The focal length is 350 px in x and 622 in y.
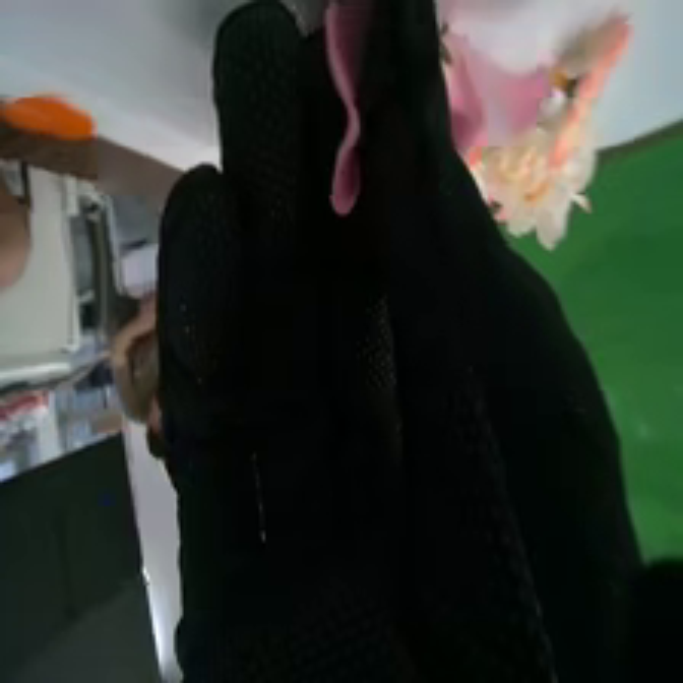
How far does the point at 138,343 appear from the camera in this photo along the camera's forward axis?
2.21m

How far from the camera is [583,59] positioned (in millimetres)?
142

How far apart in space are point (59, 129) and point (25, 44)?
2.4 centimetres

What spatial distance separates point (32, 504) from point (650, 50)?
0.74 meters

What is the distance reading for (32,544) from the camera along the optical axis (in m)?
0.51

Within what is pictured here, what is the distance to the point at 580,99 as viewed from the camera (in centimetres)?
14.9

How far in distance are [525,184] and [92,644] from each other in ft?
2.32

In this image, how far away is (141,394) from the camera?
7.097ft

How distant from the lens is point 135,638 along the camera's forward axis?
1.993ft

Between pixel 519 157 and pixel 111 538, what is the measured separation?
690 millimetres

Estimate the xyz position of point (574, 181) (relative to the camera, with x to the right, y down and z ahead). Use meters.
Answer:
(0.136, -0.053, 0.203)

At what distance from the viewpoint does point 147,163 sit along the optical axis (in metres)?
0.12

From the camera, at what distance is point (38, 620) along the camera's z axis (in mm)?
503

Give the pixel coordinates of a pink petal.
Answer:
[346, 144]

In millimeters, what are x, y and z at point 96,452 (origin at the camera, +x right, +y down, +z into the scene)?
(-429, 110, 589)
